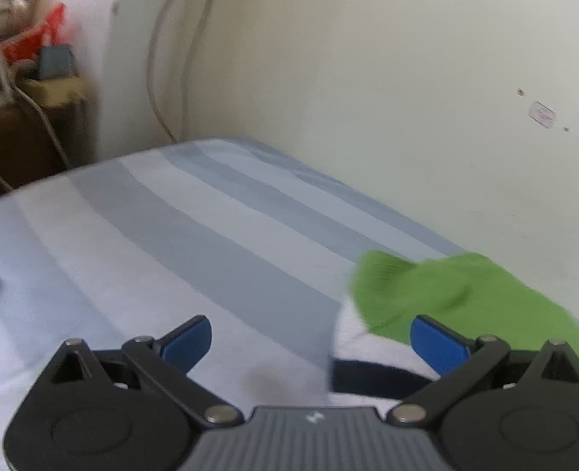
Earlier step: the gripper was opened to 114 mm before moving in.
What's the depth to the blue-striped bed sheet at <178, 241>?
10.7 inches
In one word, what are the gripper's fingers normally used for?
Grasping
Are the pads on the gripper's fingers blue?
Yes, they are blue.
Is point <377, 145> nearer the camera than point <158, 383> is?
No
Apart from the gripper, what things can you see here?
Striped sheet, crumpled green, white and black fabric, pale wall, hanging cords
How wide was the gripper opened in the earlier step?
The gripper was opened to 114 mm.
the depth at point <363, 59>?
15.9 inches
